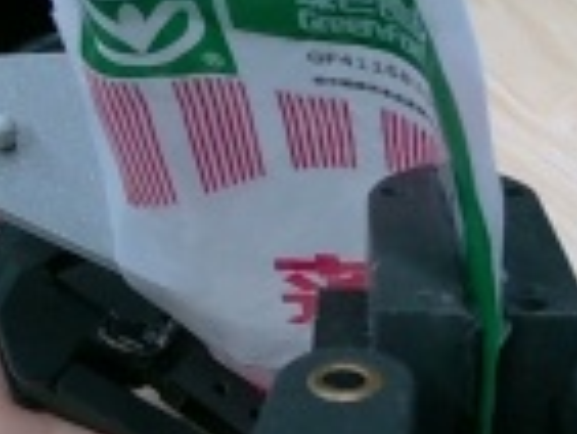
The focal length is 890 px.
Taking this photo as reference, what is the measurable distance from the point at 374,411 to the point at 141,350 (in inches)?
5.38

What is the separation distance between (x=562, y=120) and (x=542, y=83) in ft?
0.08

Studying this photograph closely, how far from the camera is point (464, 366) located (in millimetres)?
79

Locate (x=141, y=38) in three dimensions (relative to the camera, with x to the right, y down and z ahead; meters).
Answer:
(-0.020, -0.024, 0.123)

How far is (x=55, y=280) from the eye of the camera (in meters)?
0.20

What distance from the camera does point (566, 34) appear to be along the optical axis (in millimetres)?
392

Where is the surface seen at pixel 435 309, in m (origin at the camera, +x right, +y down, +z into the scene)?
(0.013, 0.008, 0.080)

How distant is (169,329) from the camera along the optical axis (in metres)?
0.20

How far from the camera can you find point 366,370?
0.07 metres

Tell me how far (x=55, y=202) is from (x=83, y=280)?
51mm

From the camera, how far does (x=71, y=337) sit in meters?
0.20

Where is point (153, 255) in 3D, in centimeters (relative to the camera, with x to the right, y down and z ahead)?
(-2.2, 0.6, 14.8)

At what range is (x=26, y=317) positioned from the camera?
0.640 feet

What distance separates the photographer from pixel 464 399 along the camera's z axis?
0.08 meters

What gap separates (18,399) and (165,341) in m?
0.04

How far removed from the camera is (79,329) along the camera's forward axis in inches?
7.71
